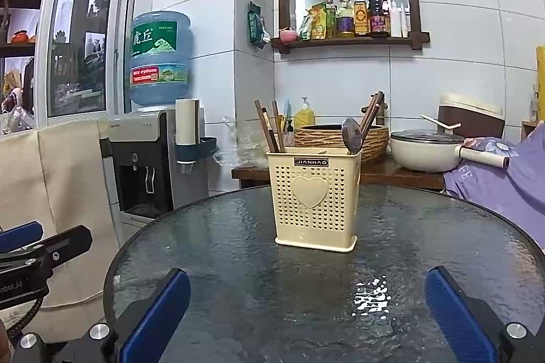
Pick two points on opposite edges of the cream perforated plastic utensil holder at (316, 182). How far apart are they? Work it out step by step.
True span ≈ 13.6 cm
Opposite edges: (272, 196), (357, 200)
Apparent span = √((357 - 272)² + (200 - 196)²) = 85 px
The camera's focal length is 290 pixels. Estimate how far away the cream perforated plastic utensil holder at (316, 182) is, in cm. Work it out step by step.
Depth = focal length · true span / apparent span = 290 · 13.6 / 85 = 46.4 cm
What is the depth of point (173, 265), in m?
0.417
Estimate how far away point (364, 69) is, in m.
1.342
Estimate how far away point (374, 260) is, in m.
0.432
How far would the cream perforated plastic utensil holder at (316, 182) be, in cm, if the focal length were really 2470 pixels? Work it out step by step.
Depth = focal length · true span / apparent span = 2470 · 13.6 / 85 = 395.2 cm
